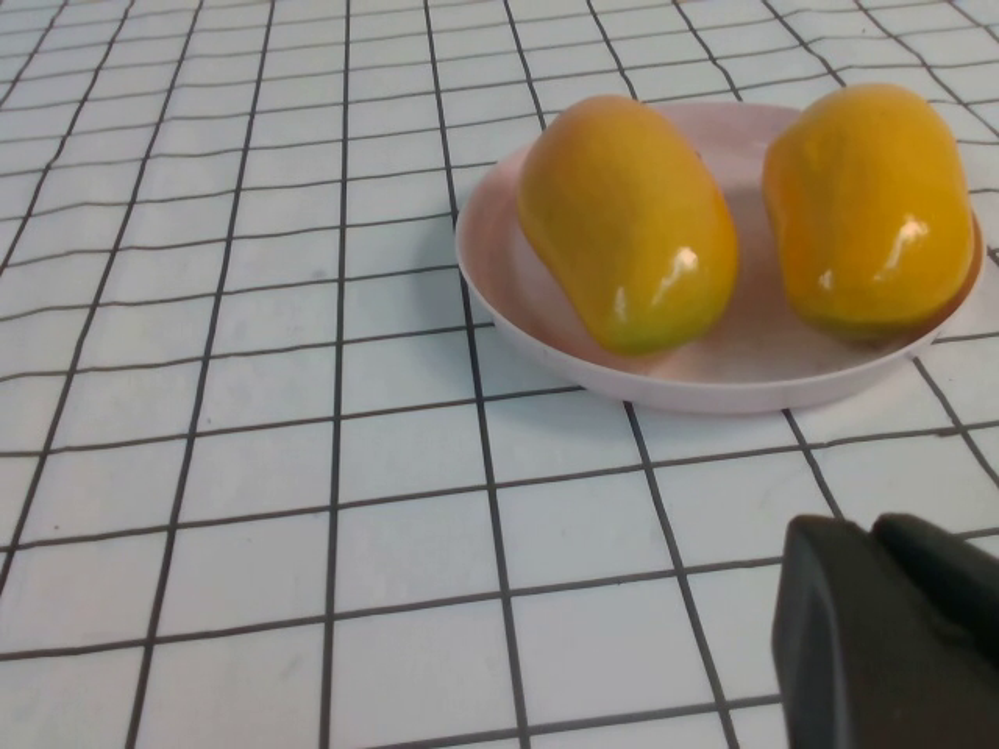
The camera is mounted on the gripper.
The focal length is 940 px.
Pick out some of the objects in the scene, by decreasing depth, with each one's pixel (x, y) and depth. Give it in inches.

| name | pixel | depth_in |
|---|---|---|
| pink plate | [759, 358] | 12.2 |
| yellow mango | [625, 214] | 11.8 |
| yellow mango | [867, 200] | 11.4 |

